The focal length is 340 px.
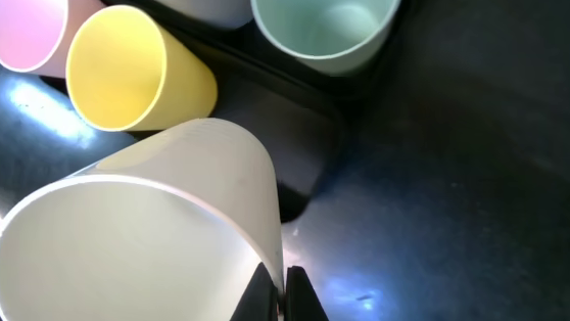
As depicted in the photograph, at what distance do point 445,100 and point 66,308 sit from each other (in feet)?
0.737

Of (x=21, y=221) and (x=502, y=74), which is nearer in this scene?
(x=21, y=221)

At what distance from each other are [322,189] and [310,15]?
119mm

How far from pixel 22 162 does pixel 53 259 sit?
0.295 m

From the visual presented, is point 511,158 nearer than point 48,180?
Yes

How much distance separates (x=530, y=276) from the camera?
20.6 centimetres

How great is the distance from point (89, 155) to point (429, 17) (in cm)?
30.2

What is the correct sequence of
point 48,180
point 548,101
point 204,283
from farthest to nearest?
point 48,180 → point 548,101 → point 204,283

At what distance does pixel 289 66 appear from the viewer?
0.245 metres

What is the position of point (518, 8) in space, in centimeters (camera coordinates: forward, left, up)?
(20.6, -14.2, 9.2)

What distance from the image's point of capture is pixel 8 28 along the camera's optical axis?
0.748 feet

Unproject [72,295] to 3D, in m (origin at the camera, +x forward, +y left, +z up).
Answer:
(0.107, 0.070, -0.044)

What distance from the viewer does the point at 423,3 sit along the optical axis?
0.221 meters

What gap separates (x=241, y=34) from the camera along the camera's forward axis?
25.2 centimetres

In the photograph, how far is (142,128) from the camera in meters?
0.201

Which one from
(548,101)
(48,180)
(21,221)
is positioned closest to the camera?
(21,221)

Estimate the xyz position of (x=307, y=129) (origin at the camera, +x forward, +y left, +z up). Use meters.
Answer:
(0.244, -0.017, 0.023)

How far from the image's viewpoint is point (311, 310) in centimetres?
7.1

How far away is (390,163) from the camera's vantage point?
22.7 cm

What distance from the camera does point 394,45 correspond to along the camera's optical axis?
0.226m

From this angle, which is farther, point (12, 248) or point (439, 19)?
point (439, 19)

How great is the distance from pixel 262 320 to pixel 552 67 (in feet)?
0.751

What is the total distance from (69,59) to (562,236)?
315 millimetres
